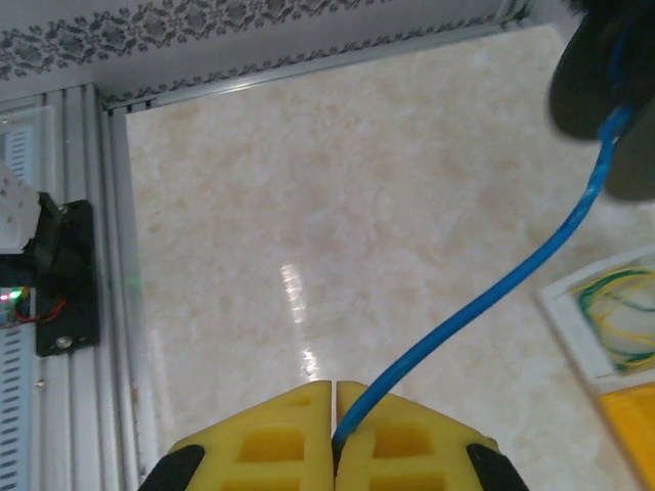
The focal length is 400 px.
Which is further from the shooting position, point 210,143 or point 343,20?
point 343,20

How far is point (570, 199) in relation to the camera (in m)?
0.535

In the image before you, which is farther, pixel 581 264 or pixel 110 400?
pixel 581 264

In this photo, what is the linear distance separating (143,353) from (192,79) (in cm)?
46.0

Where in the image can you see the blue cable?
(481, 302)

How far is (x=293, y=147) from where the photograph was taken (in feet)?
1.884

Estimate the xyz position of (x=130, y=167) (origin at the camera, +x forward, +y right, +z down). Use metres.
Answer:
(0.565, -0.279, -0.117)

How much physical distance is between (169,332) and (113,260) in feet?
0.427

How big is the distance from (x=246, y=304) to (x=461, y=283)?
262 mm

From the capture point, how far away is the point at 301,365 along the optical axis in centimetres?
45.6

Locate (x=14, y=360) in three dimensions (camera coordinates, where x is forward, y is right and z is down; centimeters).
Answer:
(46.1, -36.3, 12.8)

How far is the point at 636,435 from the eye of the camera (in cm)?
38.8

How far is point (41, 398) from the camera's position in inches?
17.49

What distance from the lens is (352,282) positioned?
19.46 inches

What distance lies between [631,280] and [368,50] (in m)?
0.535

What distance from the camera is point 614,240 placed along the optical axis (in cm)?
51.0

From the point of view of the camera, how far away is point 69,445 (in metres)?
0.426

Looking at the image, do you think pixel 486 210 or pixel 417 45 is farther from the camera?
pixel 417 45
